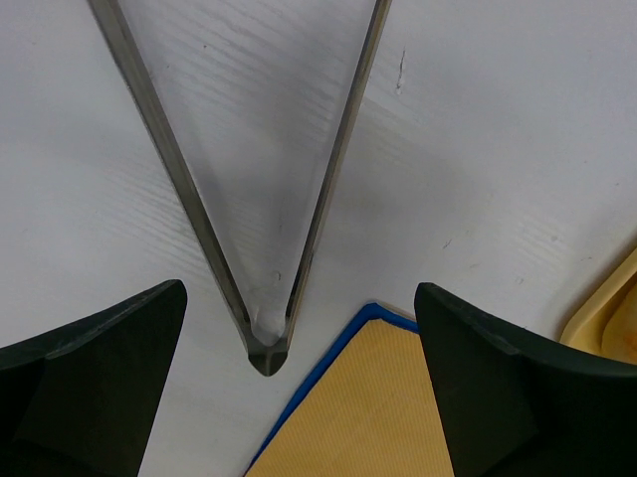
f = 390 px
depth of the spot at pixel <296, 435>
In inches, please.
9.7 inches
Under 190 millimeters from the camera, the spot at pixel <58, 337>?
yep
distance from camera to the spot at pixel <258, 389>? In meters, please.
0.234 meters
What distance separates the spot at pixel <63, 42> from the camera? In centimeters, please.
16.1 centimeters
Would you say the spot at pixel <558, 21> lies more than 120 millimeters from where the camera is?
yep
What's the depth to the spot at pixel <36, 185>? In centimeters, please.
18.2 centimeters
